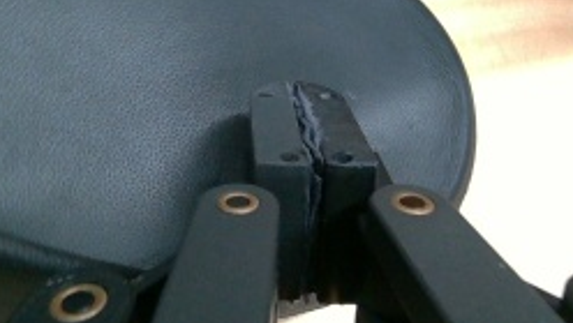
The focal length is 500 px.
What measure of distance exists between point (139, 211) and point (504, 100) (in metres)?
0.127

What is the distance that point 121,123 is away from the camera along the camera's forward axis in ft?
0.329

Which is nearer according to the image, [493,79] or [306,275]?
[306,275]

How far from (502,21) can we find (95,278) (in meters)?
0.163

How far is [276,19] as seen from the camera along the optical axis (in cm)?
12.6

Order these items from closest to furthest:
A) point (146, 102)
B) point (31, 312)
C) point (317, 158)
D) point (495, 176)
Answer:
point (31, 312) → point (317, 158) → point (146, 102) → point (495, 176)

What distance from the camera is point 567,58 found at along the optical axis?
18.4 cm

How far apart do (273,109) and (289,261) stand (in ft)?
0.100

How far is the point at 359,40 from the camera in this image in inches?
5.34

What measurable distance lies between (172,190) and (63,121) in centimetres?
2.6

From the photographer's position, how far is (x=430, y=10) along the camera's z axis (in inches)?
6.42

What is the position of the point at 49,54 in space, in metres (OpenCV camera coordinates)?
(-0.049, -0.022, 0.097)

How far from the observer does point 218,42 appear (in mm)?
116

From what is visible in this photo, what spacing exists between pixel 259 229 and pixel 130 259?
0.039 metres

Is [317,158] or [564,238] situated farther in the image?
[564,238]

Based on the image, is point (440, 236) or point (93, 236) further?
point (93, 236)

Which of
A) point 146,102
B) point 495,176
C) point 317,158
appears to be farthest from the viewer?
point 495,176

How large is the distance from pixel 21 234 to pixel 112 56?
4.0 centimetres

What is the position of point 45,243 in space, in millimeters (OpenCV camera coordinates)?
(-45, 15, 91)

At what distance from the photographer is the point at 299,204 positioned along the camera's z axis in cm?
7.9

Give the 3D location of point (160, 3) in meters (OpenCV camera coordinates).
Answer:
(-0.030, -0.037, 0.112)

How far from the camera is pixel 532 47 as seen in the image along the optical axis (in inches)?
7.03

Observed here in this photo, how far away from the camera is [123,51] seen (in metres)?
0.105
